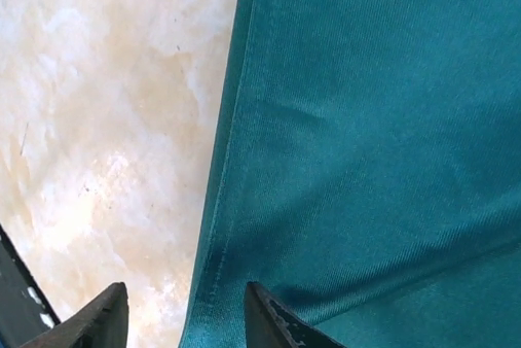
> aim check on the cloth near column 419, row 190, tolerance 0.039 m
no
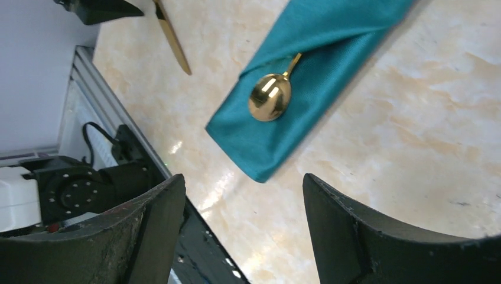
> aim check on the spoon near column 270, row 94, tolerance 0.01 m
no
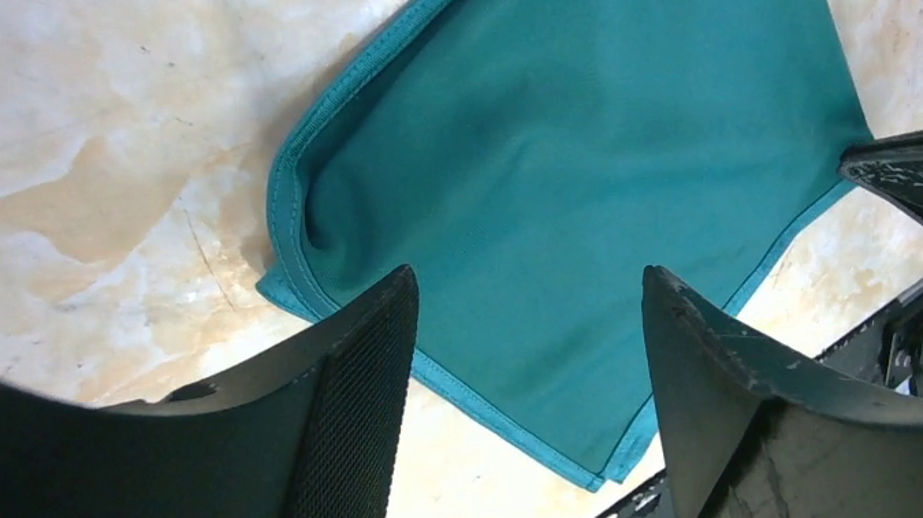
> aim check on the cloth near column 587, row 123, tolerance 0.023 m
no
